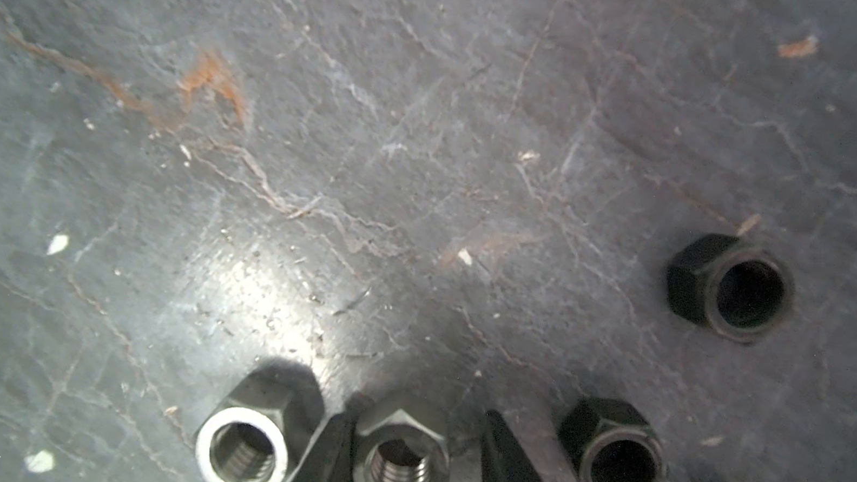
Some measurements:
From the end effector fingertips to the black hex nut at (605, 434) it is 0.045 metres.
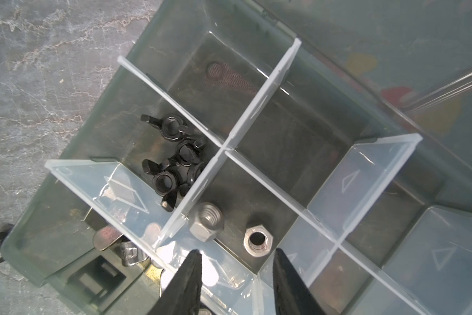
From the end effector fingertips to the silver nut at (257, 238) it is 0.054 metres.
